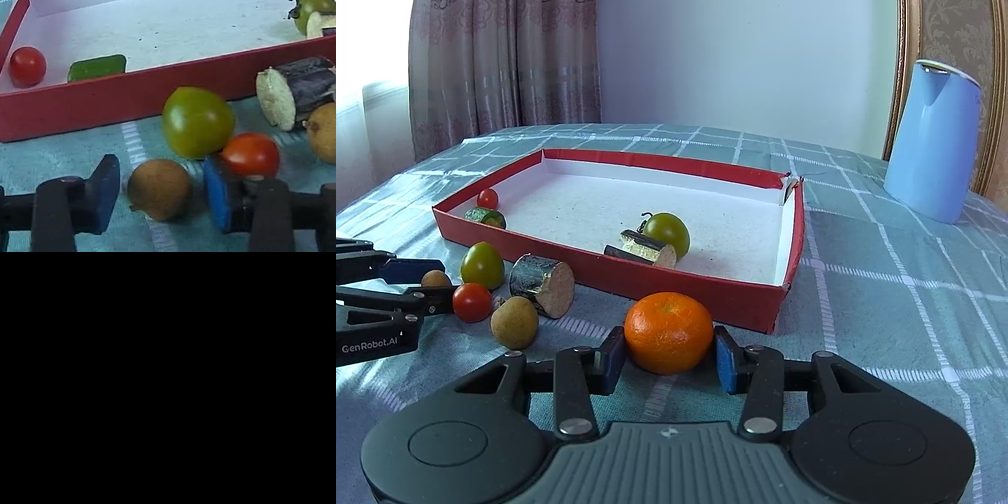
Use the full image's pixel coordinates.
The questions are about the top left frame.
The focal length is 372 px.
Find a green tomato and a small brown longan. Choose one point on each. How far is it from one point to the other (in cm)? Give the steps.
Green tomato: pixel (196, 122), depth ≈ 16.6 cm
Small brown longan: pixel (159, 188), depth ≈ 14.0 cm
Gap across the image ≈ 2.8 cm
Depth gap = 16.6 - 14.0 = 2.6 cm
Straight-line distance = √(gap across the image² + depth gap²) = √(2.8² + 2.6²) = 3.8 cm
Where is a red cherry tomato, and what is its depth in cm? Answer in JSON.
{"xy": [250, 154], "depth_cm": 14.9}
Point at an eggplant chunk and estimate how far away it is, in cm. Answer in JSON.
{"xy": [298, 91], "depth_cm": 16.8}
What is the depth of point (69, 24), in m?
0.326
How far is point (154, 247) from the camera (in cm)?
13.4
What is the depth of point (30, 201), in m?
0.092
